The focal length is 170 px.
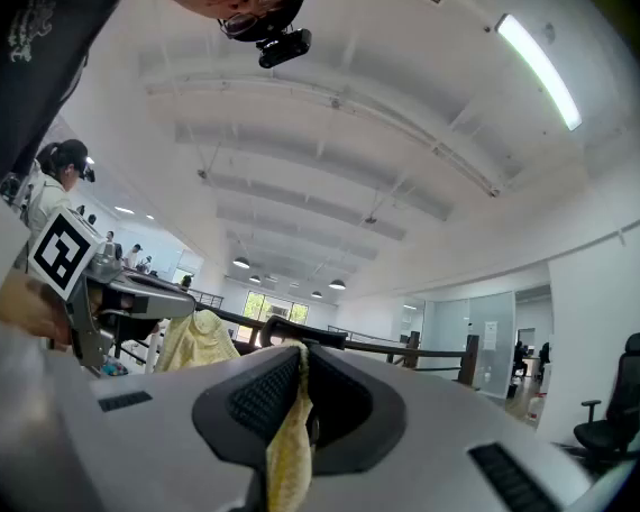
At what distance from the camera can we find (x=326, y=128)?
221.6 centimetres

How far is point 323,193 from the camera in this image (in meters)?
3.53

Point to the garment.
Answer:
(193,339)

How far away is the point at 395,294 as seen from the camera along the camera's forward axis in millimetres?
4473

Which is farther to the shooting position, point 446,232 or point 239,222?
point 239,222

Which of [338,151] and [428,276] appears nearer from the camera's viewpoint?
[338,151]

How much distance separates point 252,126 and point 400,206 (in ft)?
10.24

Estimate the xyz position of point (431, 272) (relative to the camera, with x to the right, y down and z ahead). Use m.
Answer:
(2.497, 0.341, 3.451)

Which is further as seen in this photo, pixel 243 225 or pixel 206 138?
pixel 243 225

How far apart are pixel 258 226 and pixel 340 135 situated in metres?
3.47

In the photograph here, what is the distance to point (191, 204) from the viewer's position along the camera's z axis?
12.906ft

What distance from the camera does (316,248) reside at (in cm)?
563.4

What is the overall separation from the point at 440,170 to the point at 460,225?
47.06 inches

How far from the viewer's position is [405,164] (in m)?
2.50

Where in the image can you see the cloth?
(288, 451)

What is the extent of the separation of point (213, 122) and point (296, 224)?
3.11m

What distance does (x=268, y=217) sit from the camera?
15.241ft

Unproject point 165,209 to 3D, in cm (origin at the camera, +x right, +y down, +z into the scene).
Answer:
(-370.7, -118.8, 312.9)

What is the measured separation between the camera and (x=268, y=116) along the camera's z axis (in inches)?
82.76
